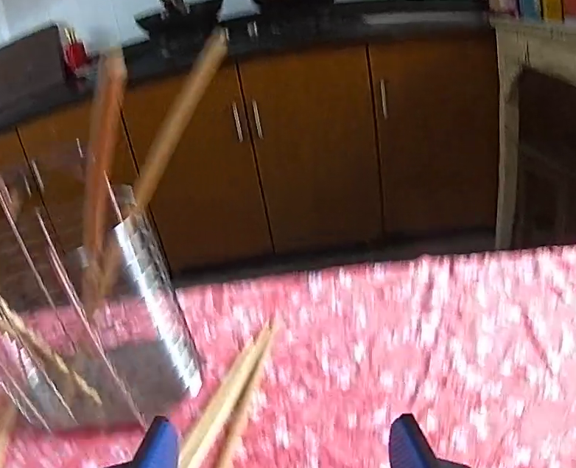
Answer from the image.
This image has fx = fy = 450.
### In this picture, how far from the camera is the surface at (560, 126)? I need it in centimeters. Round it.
129 cm

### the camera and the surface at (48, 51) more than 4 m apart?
Nope

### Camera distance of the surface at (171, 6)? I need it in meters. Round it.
1.26 m

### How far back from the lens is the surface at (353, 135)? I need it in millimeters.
1366 mm

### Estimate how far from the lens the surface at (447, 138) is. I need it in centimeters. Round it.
137 cm

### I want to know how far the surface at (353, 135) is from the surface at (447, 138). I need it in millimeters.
303 mm

